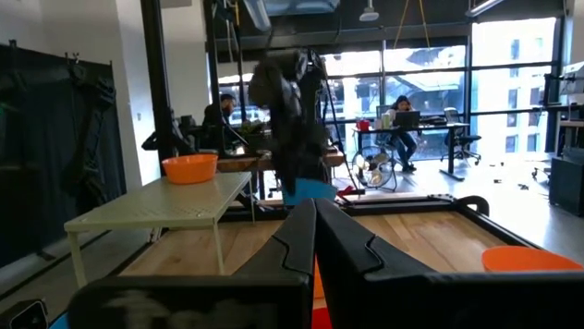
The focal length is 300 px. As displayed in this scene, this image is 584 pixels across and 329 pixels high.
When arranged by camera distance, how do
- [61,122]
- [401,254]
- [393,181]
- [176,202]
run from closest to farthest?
[401,254] < [176,202] < [61,122] < [393,181]

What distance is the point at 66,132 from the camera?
2.890 m

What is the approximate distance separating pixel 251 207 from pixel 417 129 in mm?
3215

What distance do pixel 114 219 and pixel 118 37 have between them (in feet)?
11.431

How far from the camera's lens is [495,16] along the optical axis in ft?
13.505

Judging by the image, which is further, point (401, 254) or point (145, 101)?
point (145, 101)

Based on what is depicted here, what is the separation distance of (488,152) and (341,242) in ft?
16.961

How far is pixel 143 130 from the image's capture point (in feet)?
11.495

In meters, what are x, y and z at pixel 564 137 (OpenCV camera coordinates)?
(2.933, -0.293, 3.209)

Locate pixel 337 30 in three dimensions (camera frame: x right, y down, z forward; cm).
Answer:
(64.7, -188.6, 423.5)

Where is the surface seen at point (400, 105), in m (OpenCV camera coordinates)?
(1.361, -0.735, 3.764)

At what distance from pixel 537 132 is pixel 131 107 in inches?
213.09

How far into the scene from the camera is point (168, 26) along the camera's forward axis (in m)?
3.928

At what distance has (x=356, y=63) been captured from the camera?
4328 millimetres

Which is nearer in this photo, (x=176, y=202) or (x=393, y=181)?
(x=176, y=202)

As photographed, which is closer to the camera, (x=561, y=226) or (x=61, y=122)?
(x=561, y=226)

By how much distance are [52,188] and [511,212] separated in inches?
175.98

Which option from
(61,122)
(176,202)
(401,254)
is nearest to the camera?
(401,254)

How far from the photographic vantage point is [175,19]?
12.871 ft

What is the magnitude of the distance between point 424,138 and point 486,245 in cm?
411.1

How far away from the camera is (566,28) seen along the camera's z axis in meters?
3.992

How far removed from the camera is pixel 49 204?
271.6 cm

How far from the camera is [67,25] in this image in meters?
3.115
